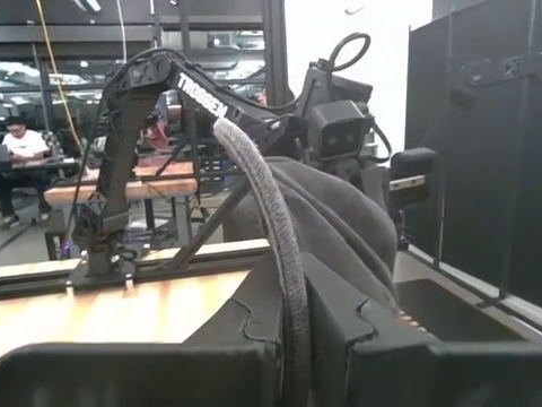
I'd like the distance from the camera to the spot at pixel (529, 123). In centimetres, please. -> Roughly 193.4cm from the viewpoint.
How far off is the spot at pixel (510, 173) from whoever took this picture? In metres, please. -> Somewhere near 2.088m.
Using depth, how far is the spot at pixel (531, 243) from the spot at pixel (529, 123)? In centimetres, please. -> Around 64.6cm, point to point.
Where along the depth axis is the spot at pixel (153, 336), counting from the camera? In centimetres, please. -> 52.2cm or so.
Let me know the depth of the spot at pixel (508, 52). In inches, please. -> About 77.4in.
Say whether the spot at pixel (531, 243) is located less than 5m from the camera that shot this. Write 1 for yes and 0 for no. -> 1
